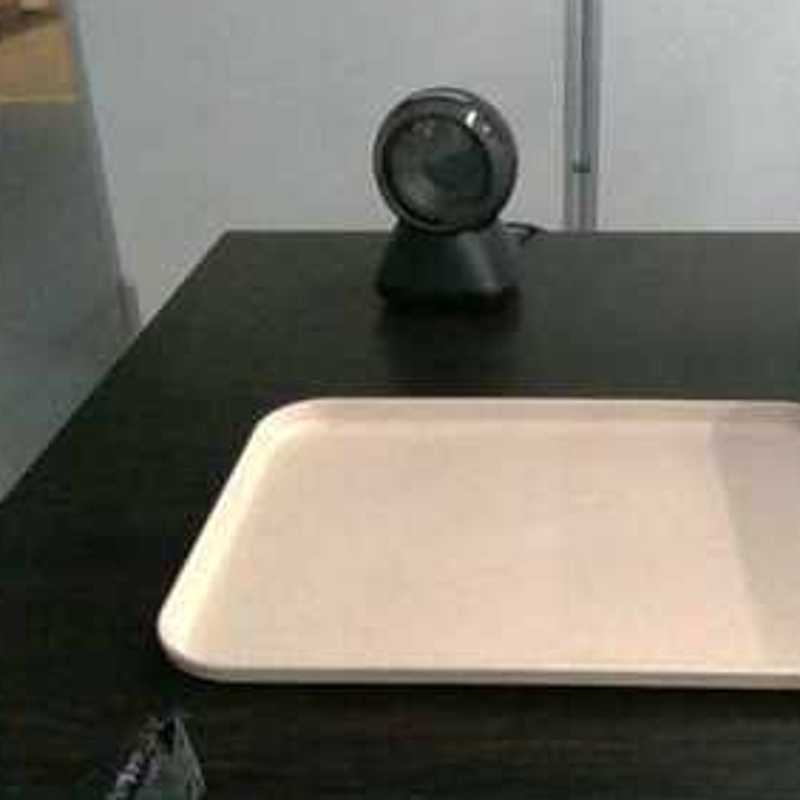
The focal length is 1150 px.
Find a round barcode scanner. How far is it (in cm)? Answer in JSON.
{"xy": [446, 148], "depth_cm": 71.7}
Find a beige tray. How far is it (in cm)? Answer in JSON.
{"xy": [415, 537], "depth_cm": 51.5}
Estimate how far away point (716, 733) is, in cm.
41.0
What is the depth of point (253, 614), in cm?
46.4
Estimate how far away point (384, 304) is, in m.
0.757
